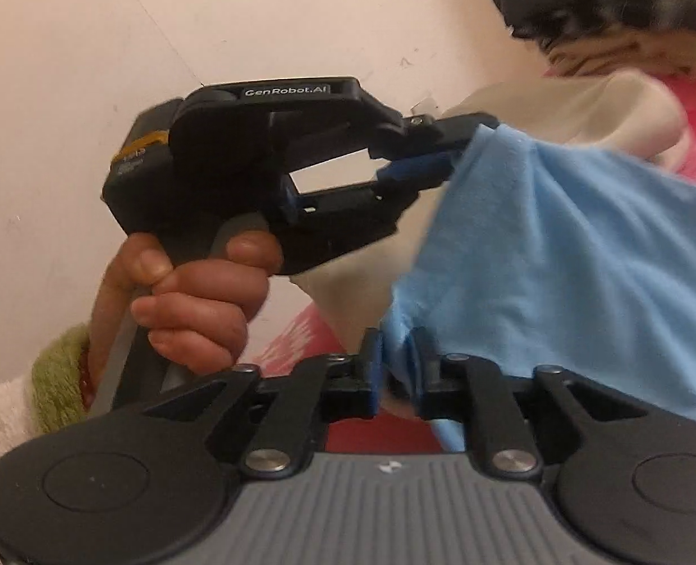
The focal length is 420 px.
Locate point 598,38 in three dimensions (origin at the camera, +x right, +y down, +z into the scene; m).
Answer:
(0.234, -0.229, 0.292)

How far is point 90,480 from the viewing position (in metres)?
0.05

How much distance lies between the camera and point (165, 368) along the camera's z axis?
17.4cm

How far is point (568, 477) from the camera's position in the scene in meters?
0.05

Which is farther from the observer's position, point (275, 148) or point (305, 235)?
point (305, 235)

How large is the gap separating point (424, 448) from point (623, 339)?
11.1 cm

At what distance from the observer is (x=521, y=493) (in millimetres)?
50

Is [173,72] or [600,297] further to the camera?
[173,72]

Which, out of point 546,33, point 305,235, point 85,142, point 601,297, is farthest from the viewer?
point 85,142

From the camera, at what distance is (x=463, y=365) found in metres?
0.09

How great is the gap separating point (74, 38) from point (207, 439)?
1130mm

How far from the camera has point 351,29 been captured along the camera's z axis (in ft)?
3.16

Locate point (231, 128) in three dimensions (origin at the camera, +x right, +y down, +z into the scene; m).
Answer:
(-0.050, -0.063, 0.160)

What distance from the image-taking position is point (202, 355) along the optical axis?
0.17m

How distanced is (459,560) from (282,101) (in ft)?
0.52

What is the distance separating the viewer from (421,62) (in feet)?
3.44

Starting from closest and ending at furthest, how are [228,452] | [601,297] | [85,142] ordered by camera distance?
1. [228,452]
2. [601,297]
3. [85,142]

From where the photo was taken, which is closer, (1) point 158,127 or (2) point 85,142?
(1) point 158,127

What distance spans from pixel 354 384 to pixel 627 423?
6.0 cm

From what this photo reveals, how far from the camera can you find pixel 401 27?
1.00 metres

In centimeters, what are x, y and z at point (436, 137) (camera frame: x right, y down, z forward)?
(3.9, -6.5, 17.6)

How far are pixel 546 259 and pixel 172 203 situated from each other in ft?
0.56
